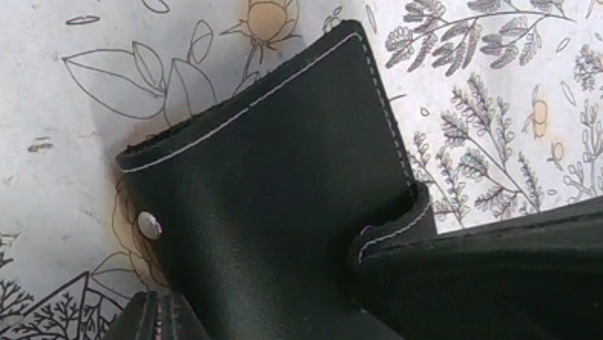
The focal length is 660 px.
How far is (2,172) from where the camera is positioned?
12.3 cm

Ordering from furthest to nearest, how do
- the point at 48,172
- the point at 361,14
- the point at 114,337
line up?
the point at 361,14
the point at 48,172
the point at 114,337

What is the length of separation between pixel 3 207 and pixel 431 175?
0.457 ft

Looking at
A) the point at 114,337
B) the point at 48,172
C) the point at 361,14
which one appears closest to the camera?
the point at 114,337

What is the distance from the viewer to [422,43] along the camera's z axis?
0.217 m

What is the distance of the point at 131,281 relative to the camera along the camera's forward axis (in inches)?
5.67

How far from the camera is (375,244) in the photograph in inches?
6.62

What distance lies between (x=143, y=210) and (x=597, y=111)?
0.223m

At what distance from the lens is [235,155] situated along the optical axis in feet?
0.475

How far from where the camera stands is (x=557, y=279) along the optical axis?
0.399ft

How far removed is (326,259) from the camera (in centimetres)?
16.3

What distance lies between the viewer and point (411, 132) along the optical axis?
214 millimetres

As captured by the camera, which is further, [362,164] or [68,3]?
[362,164]

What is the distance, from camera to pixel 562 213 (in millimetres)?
137

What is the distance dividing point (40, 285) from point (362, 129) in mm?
87

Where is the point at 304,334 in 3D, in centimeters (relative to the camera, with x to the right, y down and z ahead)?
(0.0, 4.0, 16.0)

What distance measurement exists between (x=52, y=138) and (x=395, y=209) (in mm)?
91

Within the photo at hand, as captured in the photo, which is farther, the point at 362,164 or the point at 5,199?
the point at 362,164

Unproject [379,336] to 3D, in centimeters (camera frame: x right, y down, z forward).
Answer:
(2.0, 4.3, 17.6)

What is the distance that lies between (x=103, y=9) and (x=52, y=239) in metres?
0.051

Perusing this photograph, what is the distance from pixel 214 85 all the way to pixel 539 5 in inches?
6.01

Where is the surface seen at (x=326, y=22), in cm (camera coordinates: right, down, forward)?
(0.6, -4.0, 18.7)
